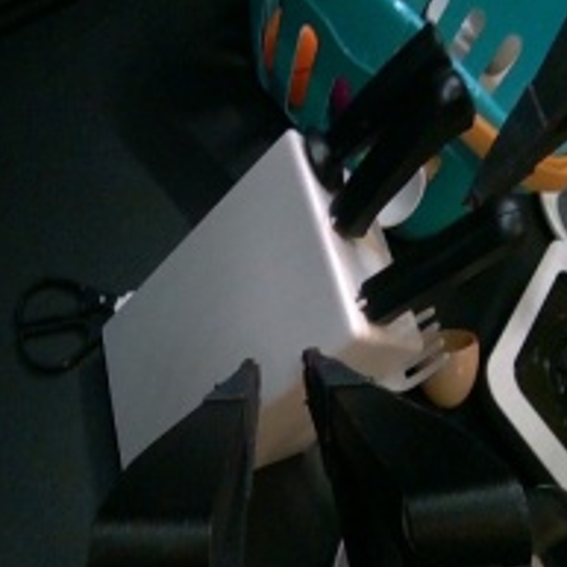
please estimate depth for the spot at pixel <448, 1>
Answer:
about 36.6 cm
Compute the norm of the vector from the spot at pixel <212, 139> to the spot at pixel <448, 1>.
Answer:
about 20.4 cm
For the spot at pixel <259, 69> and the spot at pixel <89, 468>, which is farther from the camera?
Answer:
the spot at pixel <259, 69>
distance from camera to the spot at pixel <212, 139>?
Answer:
about 32.3 cm
